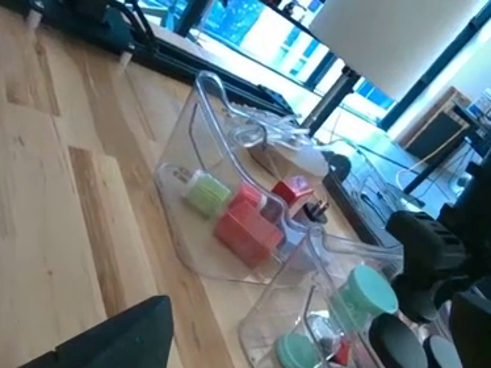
Regarding the picture, is the teal cap at column 368, row 296 down or up from the red block at column 244, row 226?
[A] down
[B] up
A
Quick one: left or right to line the gripper up with the teal cap at column 368, row 296?
[A] right
[B] left
A
After the gripper moves 0.3 m in its pointing direction, are the fingertips short of the point level with the teal cap at column 368, row 296?
[A] Yes
[B] No
B
Across the image, toward the teal cap at column 368, row 296, which way does the red block at column 244, row 226 need to go? Left or right?
[A] left
[B] right
B
